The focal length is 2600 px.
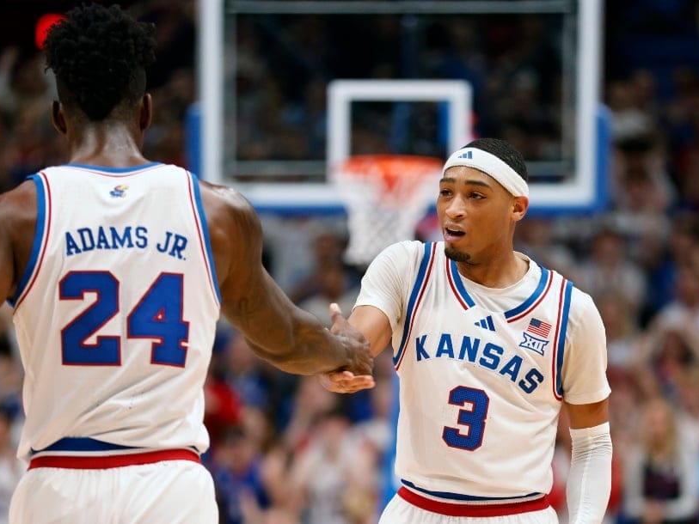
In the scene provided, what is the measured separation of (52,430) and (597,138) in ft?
36.9

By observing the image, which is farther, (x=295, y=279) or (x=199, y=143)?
(x=295, y=279)

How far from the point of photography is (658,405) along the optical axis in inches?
855

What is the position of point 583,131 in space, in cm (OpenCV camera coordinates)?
(175, -97, 1945)

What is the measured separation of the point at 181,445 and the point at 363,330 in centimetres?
187

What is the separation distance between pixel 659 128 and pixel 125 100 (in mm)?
20043

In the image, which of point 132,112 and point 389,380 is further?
point 389,380

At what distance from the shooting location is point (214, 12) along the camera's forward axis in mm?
19595

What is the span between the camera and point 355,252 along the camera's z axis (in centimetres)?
1833

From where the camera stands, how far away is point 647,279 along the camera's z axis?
85.0 feet

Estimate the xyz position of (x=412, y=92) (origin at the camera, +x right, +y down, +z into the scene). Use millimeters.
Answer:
(469, -1268, 19433)

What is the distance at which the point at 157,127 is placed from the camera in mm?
26908

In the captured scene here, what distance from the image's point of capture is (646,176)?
2706cm

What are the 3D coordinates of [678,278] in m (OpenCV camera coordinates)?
(3.20, 0.16, 25.34)

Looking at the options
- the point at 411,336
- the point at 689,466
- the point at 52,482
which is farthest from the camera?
the point at 689,466

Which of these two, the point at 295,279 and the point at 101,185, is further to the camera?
the point at 295,279

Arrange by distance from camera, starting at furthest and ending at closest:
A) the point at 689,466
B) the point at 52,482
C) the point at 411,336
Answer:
the point at 689,466
the point at 411,336
the point at 52,482

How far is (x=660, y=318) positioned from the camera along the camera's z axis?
24.8 metres

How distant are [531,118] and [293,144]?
1927 mm

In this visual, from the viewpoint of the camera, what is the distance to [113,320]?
841 centimetres

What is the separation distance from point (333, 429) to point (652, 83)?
8667 millimetres

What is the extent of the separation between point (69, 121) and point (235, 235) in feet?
2.30

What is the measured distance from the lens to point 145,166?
8.83m
